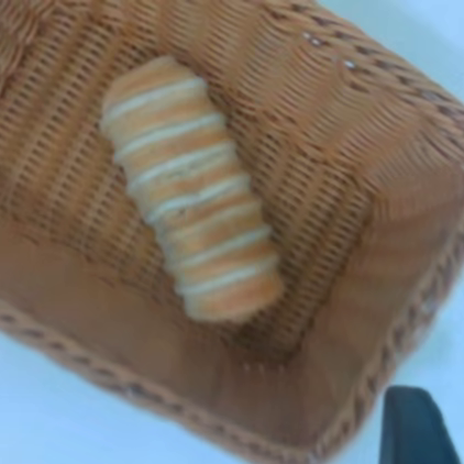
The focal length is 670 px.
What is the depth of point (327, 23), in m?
0.311
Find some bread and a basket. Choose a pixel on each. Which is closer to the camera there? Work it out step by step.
Bread: at (192, 195), depth ≈ 34.5 cm
Basket: at (378, 175), depth ≈ 38.3 cm
Depths: 34.5 < 38.3
Answer: bread
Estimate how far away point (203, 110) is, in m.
0.354
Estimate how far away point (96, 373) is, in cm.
31.7
